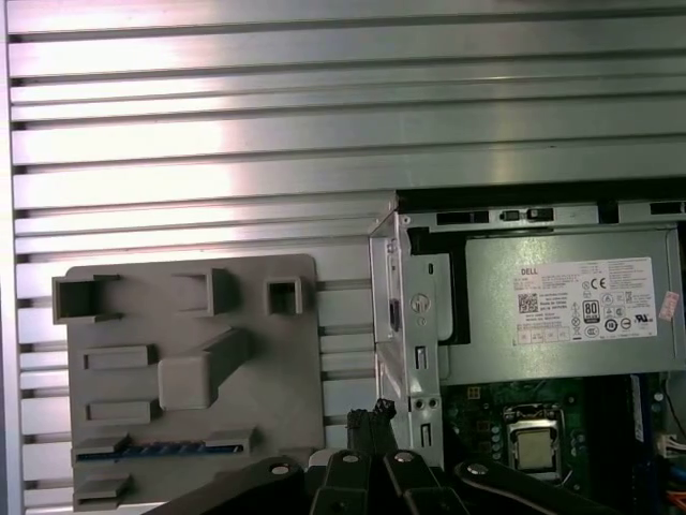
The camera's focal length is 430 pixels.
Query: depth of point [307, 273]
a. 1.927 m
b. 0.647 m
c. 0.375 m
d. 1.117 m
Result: c
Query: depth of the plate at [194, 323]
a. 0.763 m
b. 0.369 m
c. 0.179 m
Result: b
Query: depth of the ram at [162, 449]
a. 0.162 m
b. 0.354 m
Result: b
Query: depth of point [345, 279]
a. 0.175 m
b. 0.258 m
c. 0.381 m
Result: c
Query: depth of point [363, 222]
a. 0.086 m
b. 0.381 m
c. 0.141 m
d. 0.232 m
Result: b
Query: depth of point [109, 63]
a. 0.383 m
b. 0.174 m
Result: a
